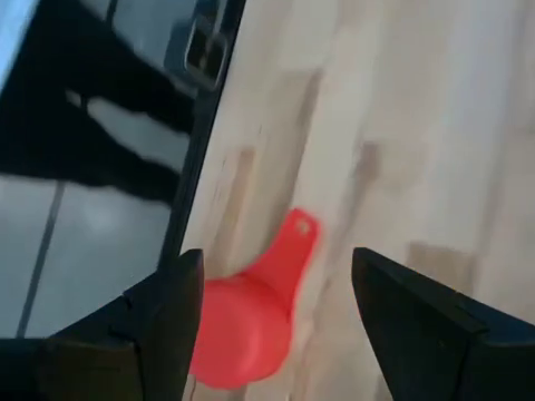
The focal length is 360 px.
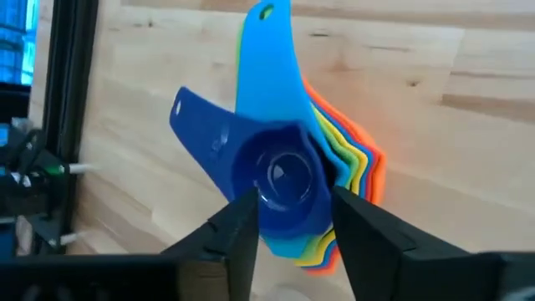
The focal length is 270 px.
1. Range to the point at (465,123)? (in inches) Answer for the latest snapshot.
5.9
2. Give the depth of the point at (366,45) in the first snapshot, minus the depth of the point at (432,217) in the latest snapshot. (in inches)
4.6
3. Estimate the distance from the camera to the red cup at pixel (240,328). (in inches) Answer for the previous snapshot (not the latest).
9.1
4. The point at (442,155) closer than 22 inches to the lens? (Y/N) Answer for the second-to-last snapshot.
Y
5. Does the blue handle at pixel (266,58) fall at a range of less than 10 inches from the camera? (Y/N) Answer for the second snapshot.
Y
